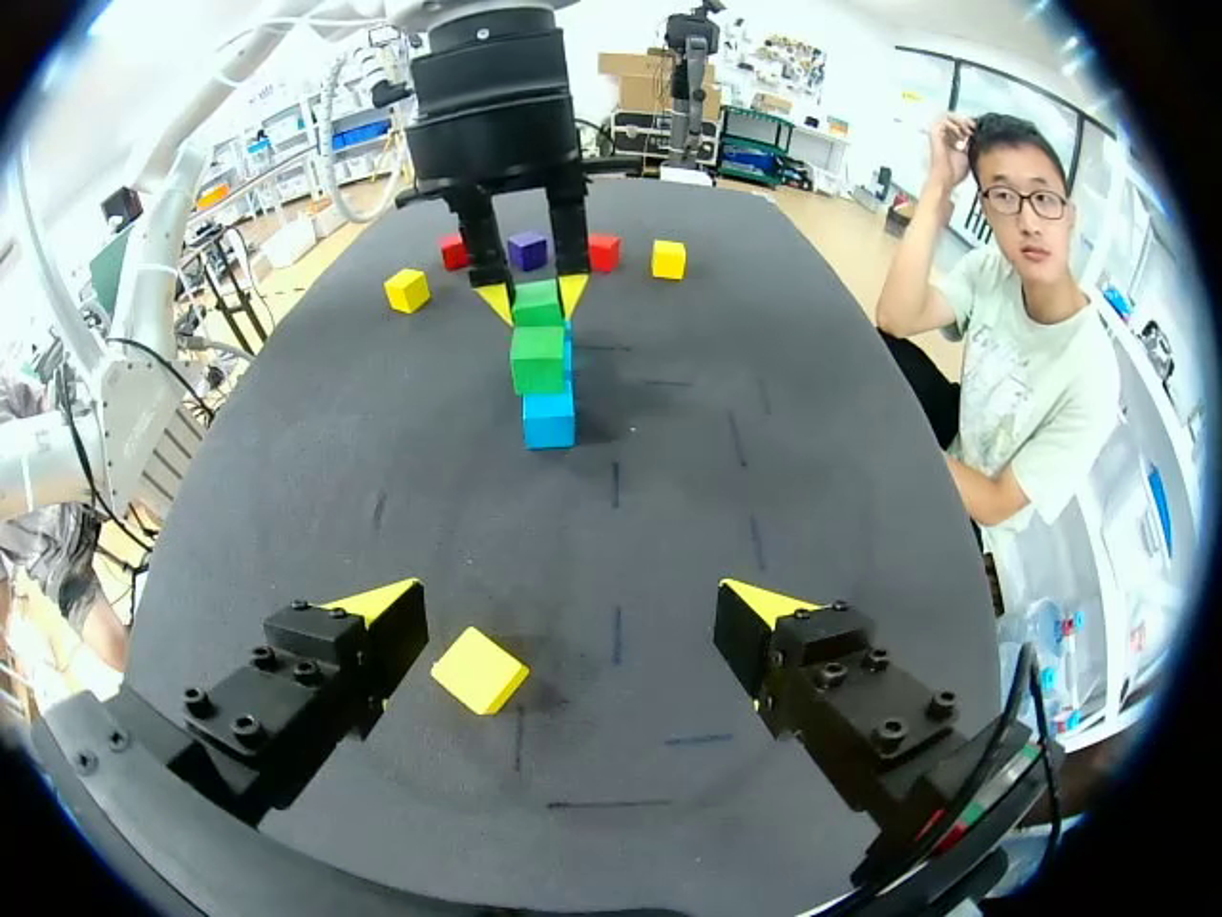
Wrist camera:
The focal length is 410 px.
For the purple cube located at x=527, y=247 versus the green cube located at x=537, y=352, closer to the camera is the green cube.
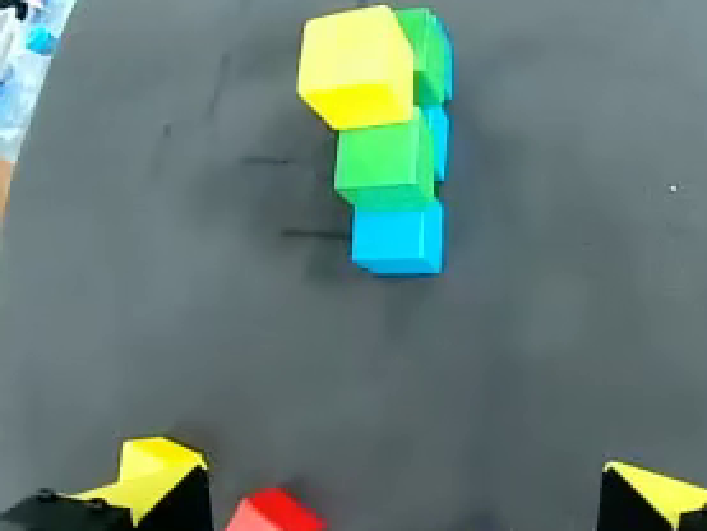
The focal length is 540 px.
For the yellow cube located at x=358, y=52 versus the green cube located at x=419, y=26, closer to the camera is the yellow cube.
